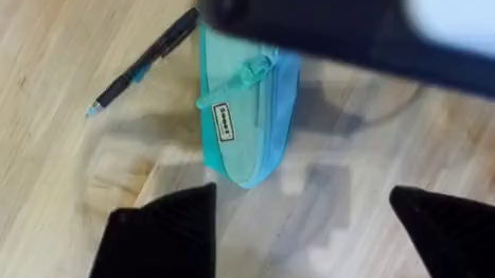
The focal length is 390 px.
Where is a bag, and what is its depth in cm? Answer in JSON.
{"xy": [246, 118], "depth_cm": 30.4}
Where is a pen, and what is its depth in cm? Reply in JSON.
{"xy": [141, 65], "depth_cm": 36.5}
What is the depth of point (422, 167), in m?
0.385
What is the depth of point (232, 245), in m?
0.377
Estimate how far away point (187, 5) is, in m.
0.372
